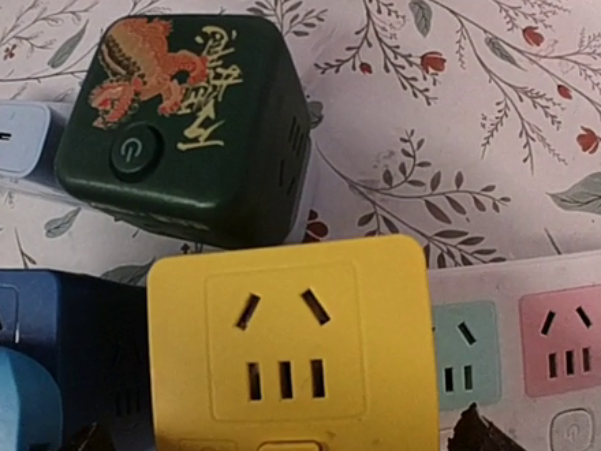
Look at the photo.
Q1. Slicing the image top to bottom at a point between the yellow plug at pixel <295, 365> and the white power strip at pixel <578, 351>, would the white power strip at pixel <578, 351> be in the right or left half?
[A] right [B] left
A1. A

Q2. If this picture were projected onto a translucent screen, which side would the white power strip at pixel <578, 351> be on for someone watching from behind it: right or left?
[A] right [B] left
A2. B

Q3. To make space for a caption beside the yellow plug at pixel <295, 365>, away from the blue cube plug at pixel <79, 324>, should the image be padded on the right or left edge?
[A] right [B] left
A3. A

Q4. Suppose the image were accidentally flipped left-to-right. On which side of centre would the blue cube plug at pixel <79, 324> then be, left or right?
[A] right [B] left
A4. A

